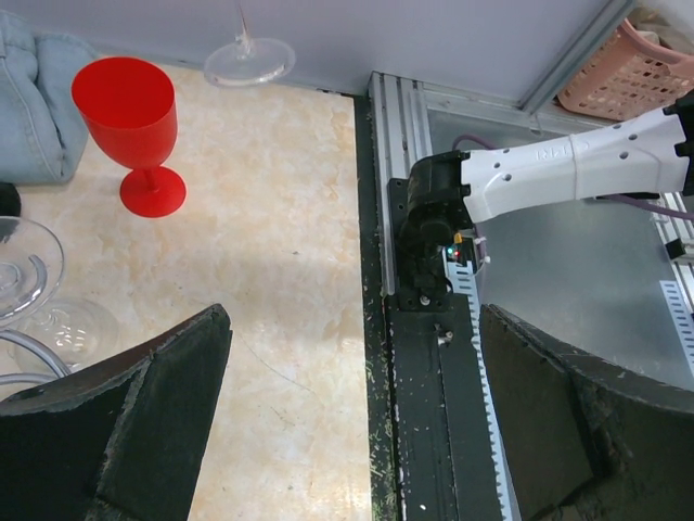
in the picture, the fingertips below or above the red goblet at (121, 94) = Below
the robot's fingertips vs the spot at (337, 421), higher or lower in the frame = Higher
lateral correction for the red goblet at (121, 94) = Left by 225 mm
